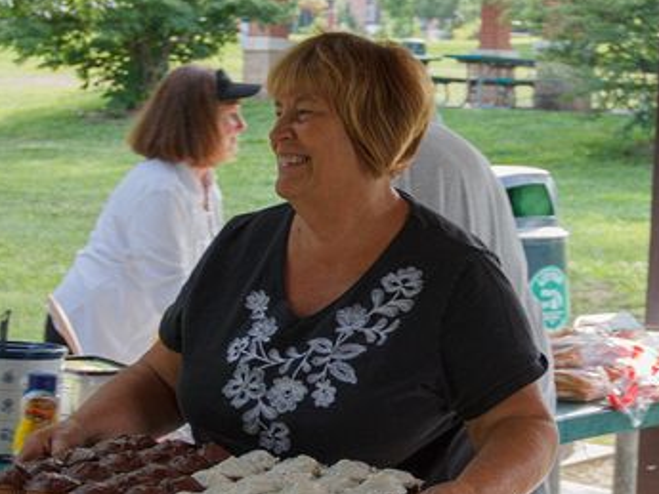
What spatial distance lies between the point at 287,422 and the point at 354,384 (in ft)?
0.41

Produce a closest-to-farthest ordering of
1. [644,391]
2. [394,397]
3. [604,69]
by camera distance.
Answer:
[394,397] < [644,391] < [604,69]

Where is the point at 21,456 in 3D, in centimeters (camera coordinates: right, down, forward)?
(-50, 34, 282)

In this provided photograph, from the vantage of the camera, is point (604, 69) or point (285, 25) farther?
point (285, 25)

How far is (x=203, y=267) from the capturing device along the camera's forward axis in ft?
9.29

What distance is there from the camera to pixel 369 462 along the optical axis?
256cm

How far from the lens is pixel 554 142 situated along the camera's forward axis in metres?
20.9

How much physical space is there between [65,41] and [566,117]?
6.66 m

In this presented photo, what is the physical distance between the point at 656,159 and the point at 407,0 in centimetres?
5109

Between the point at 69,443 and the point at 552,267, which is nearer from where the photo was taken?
the point at 69,443

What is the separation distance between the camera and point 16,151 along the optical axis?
21.8 m

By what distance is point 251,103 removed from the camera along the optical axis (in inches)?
947

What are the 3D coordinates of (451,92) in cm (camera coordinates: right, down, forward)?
(206, -261, 2931)

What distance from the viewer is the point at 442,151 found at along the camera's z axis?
11.9 feet

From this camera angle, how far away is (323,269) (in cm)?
267

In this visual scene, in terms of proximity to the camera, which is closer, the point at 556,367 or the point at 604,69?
the point at 556,367

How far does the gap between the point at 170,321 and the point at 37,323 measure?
955 cm

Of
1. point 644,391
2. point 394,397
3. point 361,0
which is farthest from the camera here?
point 361,0

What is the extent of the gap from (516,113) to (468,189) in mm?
20317

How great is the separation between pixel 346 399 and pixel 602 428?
2.39 meters

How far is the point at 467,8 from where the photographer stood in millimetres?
57489

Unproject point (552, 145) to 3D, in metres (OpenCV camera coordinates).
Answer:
(2.65, -1.20, 20.61)

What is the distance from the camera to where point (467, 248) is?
2626mm
